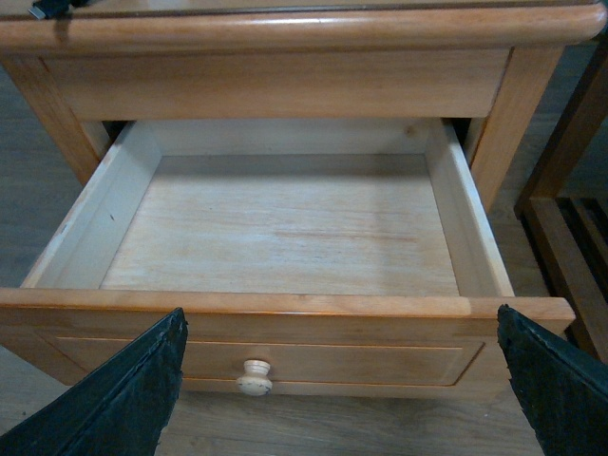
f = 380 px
Estimate depth: the surface at (113, 161). Measure in centimetres. Use a full sentence.
In this image, the depth of the surface at (113, 161) is roughly 37.1 cm.

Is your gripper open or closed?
Open

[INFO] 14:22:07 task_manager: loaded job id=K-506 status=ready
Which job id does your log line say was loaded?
The log line says job K-506 was loaded.

What is the distance between the camera and the drawer near (286, 303) in centimetres? Use a full sentence.
The z-distance from the camera to the drawer near (286, 303) is 21.6 cm.

From the camera's point of view, is the surface at (178, 242) or the surface at (49, 356) farther away? Use a full sentence.
Given the surface at (49, 356) and the surface at (178, 242), the farther one from the lens is the surface at (178, 242).

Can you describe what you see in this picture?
A wooden piece of furniture with an empty drawer pulled open, a lower front panel with a round pale knob, and two dark gripper fingers at the bottom corners.

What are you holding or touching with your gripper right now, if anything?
Nothing that I can see

